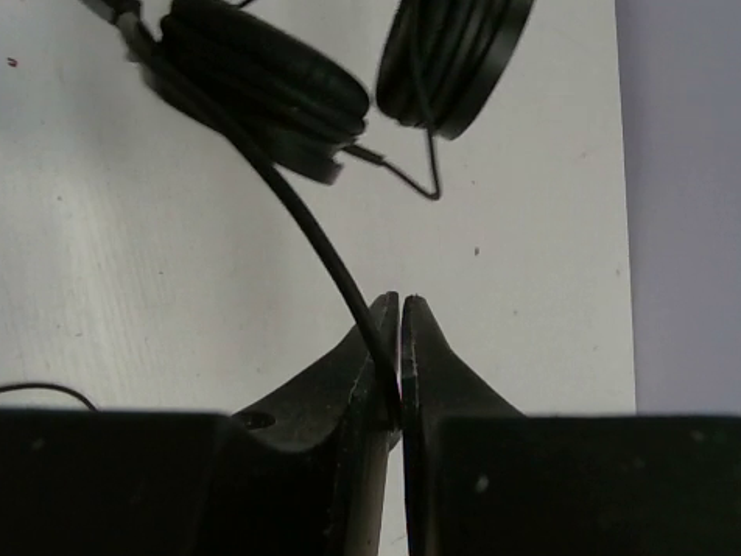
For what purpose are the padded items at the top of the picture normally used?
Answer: They are normally worn over the ears to listen to audio.
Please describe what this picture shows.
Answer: The picture shows a dark two-jawed gripper at the bottom holding or meeting the end of a long, thin black piece, with what appears to be a pair of black headphones lying on a pale, speckled surface.
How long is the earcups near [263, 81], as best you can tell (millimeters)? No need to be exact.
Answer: 61
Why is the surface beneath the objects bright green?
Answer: The surface is not bright green; it is whitish with a few small dark specks.
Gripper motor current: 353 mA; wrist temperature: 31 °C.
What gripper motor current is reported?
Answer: 353 mA.
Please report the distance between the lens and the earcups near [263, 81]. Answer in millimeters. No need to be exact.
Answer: 164
